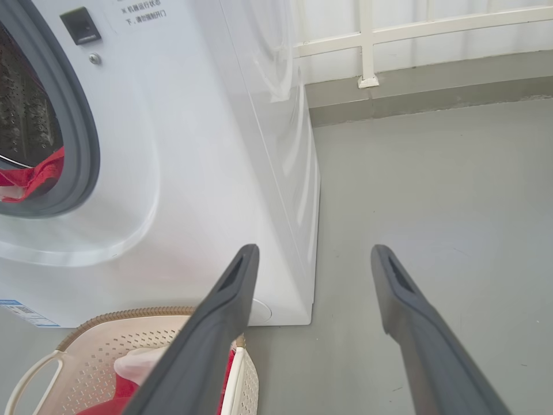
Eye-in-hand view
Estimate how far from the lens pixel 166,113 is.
Around 21.8 cm.
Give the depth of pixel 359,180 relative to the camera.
About 66.1 cm from the camera.
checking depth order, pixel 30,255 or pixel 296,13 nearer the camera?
Pixel 30,255 is in front.
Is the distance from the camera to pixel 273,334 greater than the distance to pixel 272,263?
Yes
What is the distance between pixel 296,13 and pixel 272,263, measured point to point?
About 74.6 cm apart.
